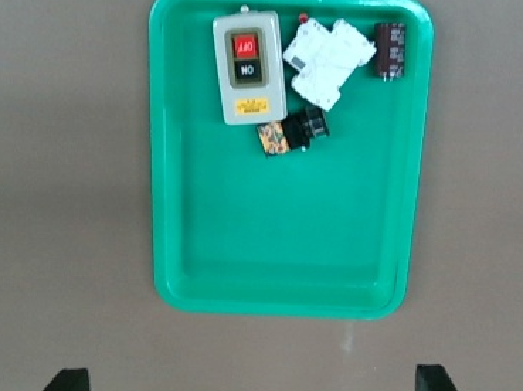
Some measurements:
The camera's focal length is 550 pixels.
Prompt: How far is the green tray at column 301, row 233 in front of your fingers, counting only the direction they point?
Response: 0.422 m

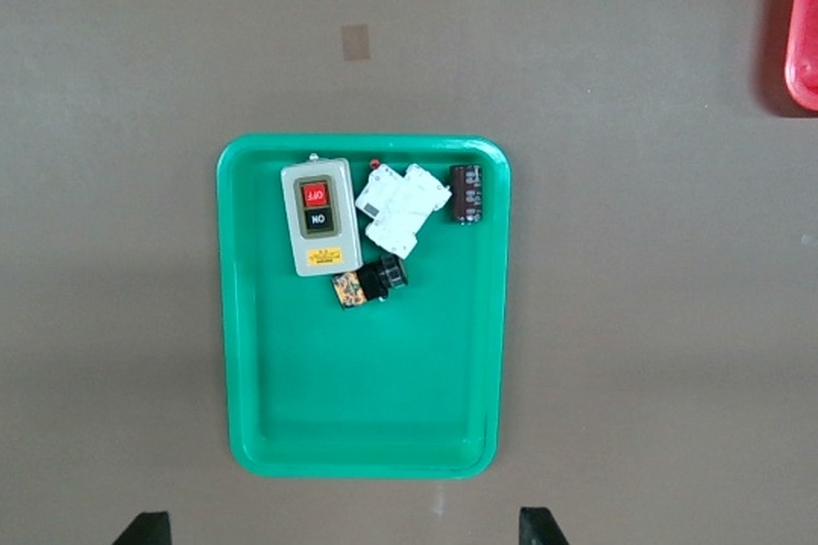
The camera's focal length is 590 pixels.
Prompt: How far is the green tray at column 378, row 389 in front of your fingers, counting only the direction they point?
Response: 0.428 m

